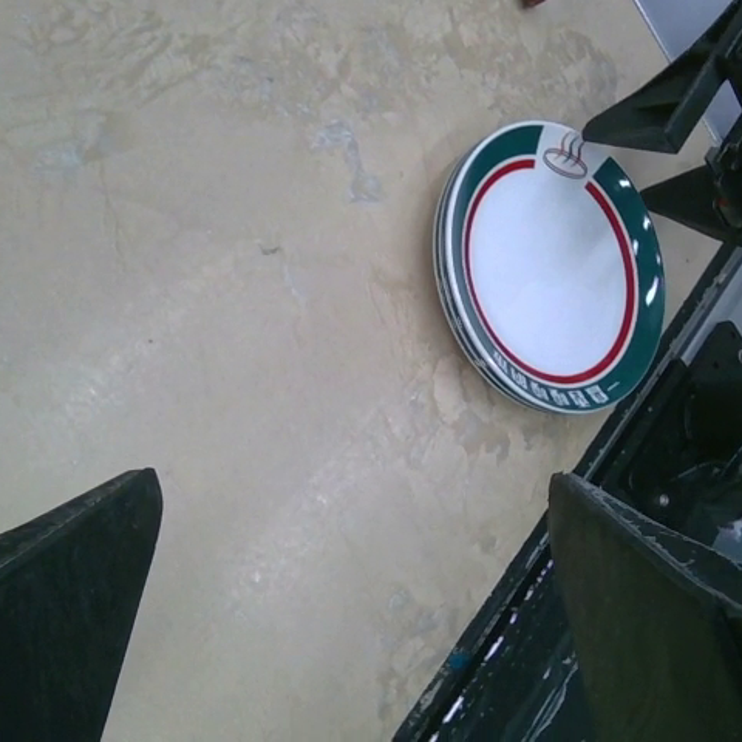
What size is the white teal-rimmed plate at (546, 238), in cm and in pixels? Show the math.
Real size ≈ 19.8 cm
Edges: (529, 123), (570, 412)
Size in pixels = √((570 − 529)² + (412 − 123)²) = 292 px
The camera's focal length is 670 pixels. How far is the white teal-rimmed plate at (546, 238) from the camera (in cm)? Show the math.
Depth = focal length × real size ÷ size in pixels = 670 × 19.8 ÷ 292 = 45.4 cm
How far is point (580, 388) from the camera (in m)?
0.460
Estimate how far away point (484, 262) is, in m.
0.446
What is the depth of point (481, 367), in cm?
42.4
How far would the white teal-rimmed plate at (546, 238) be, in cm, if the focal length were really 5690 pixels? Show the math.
Depth = focal length × real size ÷ size in pixels = 5690 × 19.8 ÷ 292 = 385.8 cm
